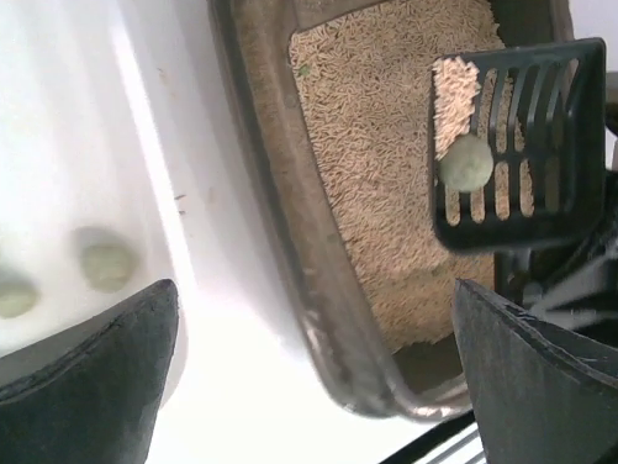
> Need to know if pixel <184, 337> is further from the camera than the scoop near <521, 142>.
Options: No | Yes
Yes
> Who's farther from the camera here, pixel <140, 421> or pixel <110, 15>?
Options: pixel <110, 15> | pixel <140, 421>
pixel <110, 15>
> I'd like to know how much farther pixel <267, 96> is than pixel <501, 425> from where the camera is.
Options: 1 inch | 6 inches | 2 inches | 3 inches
6 inches
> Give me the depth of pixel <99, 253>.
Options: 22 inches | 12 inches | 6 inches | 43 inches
12 inches
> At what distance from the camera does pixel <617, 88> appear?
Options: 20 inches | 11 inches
11 inches
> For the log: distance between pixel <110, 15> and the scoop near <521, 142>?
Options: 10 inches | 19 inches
10 inches
